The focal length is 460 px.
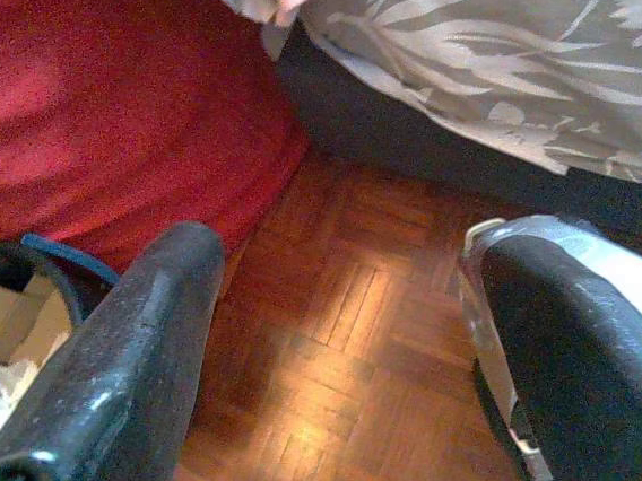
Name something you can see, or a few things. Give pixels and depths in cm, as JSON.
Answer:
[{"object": "parquet floor", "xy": [341, 343], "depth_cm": 63.8}]

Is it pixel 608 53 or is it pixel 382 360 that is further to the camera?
pixel 382 360

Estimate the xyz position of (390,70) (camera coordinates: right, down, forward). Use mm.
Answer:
(64, -157, 416)

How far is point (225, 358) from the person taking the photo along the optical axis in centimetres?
67.2

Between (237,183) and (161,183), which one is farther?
(237,183)

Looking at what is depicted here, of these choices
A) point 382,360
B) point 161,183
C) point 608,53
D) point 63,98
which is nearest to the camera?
point 608,53

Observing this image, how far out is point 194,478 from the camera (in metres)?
0.636

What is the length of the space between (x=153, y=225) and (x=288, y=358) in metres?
0.266

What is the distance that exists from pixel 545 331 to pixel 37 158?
44.3cm

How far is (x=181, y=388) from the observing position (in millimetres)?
72

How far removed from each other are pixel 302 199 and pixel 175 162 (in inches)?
9.24

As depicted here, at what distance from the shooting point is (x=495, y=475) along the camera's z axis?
54.7 centimetres

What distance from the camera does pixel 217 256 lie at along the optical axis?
9.7 cm

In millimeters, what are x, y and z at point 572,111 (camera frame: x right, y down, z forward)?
(207, -107, 370)

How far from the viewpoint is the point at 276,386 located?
0.643m

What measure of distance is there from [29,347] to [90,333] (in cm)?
59.0

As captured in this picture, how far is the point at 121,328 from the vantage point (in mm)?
62

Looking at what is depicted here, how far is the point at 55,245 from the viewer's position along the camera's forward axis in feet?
1.443
